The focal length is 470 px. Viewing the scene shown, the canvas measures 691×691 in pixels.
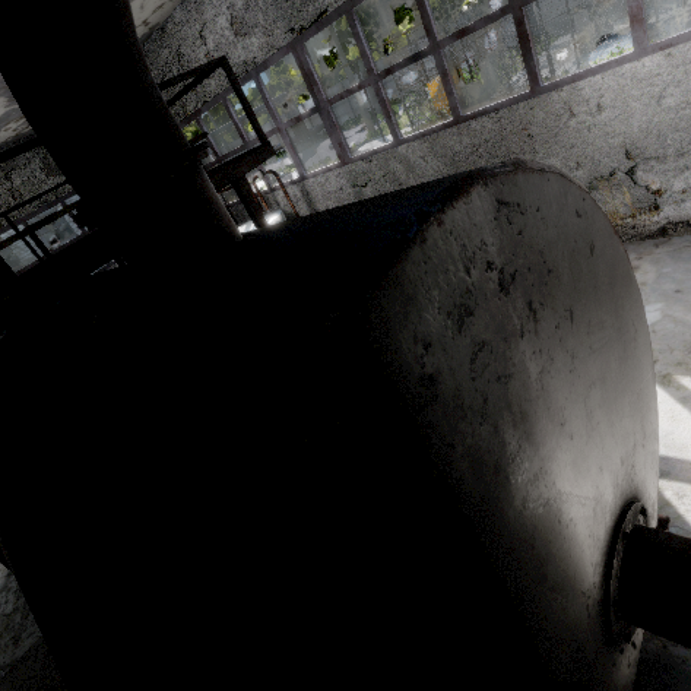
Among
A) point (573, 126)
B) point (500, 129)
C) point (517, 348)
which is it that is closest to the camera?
point (517, 348)

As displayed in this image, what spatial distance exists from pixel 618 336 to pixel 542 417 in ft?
3.48

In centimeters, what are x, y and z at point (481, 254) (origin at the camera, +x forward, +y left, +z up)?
(168, -47, 32)

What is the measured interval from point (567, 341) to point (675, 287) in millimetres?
5421

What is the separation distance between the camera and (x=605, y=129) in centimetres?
702

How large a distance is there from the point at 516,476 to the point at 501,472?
0.43ft

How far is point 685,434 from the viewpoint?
4.71 metres

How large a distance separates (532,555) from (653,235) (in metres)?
7.26

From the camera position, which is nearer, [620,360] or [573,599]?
[573,599]

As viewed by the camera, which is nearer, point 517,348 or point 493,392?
point 493,392

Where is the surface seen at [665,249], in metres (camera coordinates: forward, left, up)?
(7.28, -4.70, 1.43)

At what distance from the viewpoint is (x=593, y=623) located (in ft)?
8.65

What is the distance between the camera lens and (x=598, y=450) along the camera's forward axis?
2.60 m

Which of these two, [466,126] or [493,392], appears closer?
[493,392]

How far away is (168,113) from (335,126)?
8236 mm

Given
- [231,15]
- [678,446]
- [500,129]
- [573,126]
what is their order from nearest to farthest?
[678,446] → [573,126] → [500,129] → [231,15]

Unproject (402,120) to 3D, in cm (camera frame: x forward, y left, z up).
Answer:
(3057, -358, 1454)

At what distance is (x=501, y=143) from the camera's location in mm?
7940

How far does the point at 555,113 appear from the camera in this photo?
7225 mm

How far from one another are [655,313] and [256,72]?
870cm

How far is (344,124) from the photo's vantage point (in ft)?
157

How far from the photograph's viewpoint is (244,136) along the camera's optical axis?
11208 millimetres

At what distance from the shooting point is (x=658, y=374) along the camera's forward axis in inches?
214
